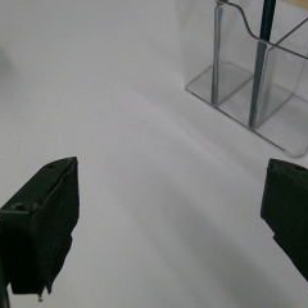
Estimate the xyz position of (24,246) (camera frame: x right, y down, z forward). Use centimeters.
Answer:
(-3.1, 2.2, 6.5)

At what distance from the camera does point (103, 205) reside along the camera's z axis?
221 millimetres

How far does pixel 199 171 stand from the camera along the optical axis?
0.738ft

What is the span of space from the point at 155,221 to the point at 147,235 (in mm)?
12

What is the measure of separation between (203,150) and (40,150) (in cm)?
15.4

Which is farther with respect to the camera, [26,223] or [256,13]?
[256,13]

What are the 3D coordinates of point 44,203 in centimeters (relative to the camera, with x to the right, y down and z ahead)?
(-2.8, 1.2, 6.9)

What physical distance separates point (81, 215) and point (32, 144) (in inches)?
3.94

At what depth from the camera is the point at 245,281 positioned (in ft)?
0.576

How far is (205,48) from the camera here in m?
0.215

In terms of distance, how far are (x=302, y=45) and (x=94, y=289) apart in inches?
8.84

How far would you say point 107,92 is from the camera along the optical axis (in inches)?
11.65

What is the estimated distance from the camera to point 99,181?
23.4 centimetres

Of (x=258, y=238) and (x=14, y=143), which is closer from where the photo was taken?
(x=258, y=238)

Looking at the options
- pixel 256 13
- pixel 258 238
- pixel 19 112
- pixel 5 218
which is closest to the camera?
pixel 5 218

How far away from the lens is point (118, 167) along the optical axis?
0.786 feet

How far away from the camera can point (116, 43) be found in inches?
13.58
